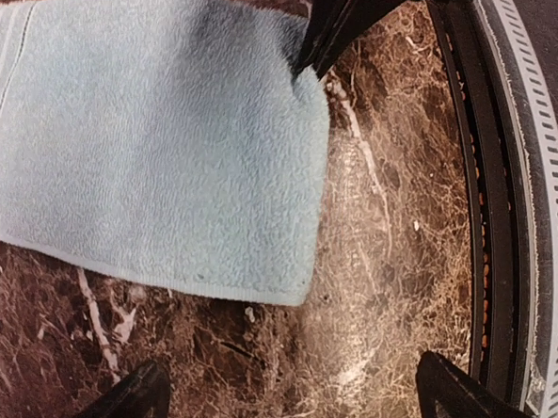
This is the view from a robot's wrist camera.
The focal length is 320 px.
### How much more forward travel do the fingers need to be level with the light blue towel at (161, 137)? Use a full sentence.
Along the gripper's pointing direction, the light blue towel lies ahead of the fingertips by 8.9cm.

### what correction lines the end effector up with the light blue towel? horizontal and vertical
Use a full sentence.
Relative to where the gripper currently aims, the light blue towel lies 6.6cm to the left and 5.7cm up.

